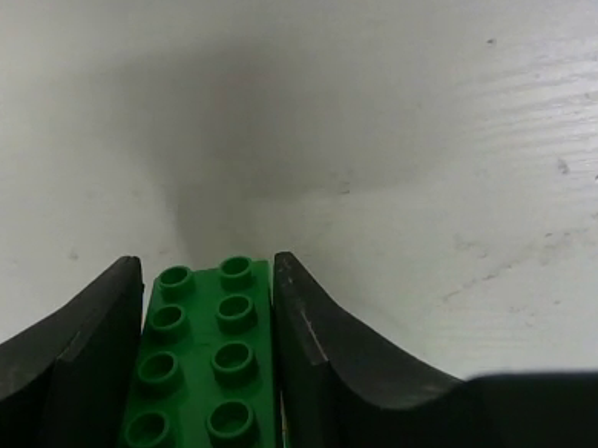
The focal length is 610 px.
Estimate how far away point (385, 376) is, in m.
0.07
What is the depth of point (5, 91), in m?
0.17
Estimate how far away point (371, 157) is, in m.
0.15
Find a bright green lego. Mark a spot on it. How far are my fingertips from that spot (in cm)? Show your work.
Where the fingertips would meet: at (208, 267), depth ≈ 14.9 cm
Bright green lego: at (201, 428), depth ≈ 10.5 cm
Ahead = object depth − fingertip depth = 10.5 − 14.9 = -4.4 cm
Right of the fingertips ≈ 0.0 cm
Down from the fingertips ≈ 2.2 cm
Straight-line distance = √(ahead² + right² + down²) = √((-4.4)² + 0.0² + 2.2²) = 4.9 cm
